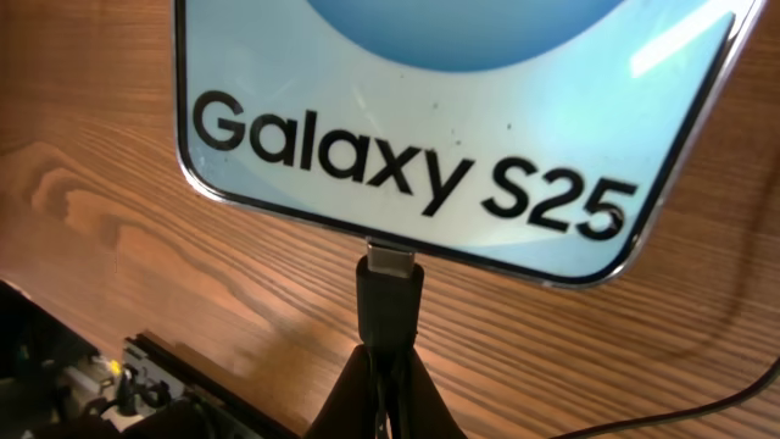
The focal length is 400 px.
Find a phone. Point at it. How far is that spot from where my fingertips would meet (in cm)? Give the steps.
Where the fingertips would meet: pixel (385, 363), depth ≈ 9.5 cm
Phone: pixel (467, 129), depth ≈ 5.3 cm
Forward = object depth − fingertip depth = 5.3 − 9.5 = -4.2 cm
Right of the fingertips ≈ 1.1 cm
Down from the fingertips ≈ -4.7 cm
Total distance = √(forward² + right² + down²) = √((-4.2)² + 1.1² + (-4.7)²) = 6.4 cm
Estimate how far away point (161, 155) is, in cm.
42.9
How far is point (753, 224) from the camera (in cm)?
20.7
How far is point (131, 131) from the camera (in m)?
0.452
